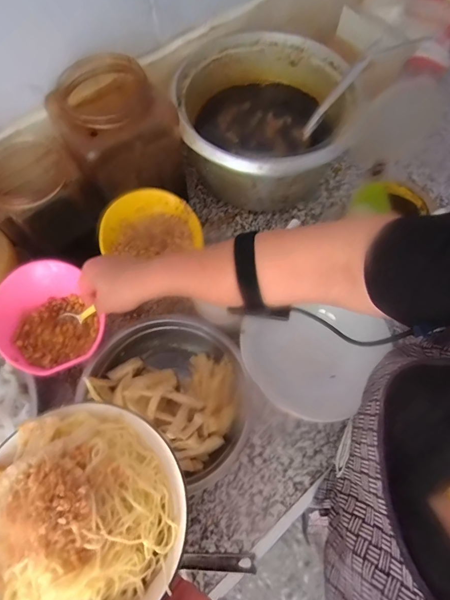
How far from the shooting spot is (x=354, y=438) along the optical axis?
1.007 feet

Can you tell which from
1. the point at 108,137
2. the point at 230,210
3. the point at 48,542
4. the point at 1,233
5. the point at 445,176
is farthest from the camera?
the point at 445,176

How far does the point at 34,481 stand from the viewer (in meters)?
0.267

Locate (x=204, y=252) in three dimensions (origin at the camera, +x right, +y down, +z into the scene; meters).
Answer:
(-0.020, -0.047, 0.353)

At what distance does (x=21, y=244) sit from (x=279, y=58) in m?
0.506

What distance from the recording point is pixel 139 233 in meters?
0.517

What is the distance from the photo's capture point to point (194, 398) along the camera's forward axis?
0.474 m

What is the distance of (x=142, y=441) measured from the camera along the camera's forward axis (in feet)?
1.063

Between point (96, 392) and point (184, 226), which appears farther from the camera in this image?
point (184, 226)

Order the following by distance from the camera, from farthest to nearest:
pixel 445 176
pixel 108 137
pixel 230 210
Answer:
pixel 445 176
pixel 230 210
pixel 108 137

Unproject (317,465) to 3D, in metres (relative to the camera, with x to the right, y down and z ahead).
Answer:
(0.122, 0.217, 0.464)

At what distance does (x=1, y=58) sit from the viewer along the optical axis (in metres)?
0.451

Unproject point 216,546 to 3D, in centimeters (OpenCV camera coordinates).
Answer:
(-1.0, 30.0, 43.0)

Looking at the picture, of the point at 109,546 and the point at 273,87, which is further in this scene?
the point at 273,87

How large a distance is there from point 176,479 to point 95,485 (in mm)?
66

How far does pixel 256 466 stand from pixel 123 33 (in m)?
0.622

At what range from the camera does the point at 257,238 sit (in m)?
0.327

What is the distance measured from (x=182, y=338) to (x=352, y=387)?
244 mm

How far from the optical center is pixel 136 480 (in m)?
0.290

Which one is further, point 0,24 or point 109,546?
point 0,24

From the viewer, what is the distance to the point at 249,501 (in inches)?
17.65

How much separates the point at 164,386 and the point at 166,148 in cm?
31.8

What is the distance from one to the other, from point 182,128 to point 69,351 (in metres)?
0.334
